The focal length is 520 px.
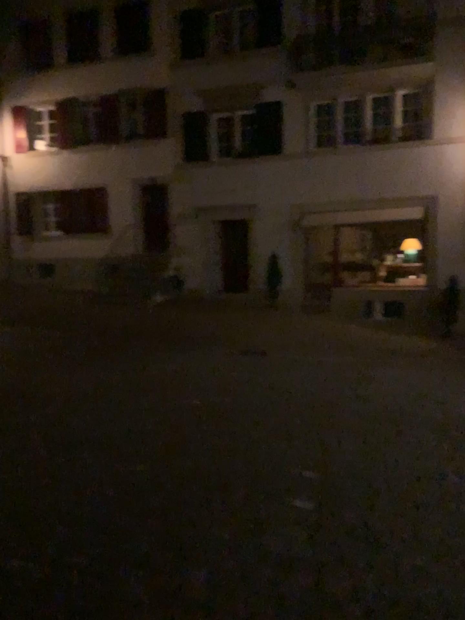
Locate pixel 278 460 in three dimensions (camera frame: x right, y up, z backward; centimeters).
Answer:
(36, -121, -403)

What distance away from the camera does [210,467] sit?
12.6ft

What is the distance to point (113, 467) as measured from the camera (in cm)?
372

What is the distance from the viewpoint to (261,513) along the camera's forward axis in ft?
10.4

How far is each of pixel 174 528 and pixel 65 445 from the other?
1451 mm

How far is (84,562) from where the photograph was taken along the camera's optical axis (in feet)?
8.55

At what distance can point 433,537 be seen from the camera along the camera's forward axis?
9.90 ft

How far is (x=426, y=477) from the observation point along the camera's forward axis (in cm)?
387

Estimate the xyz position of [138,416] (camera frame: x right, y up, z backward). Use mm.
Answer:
(-860, -1043, -4812)

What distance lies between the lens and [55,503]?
125 inches

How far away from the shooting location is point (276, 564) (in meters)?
2.66

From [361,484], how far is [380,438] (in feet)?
3.36

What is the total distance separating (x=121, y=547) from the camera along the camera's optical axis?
9.00 feet

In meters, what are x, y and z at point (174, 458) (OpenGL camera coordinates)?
(-0.43, -1.17, -3.97)
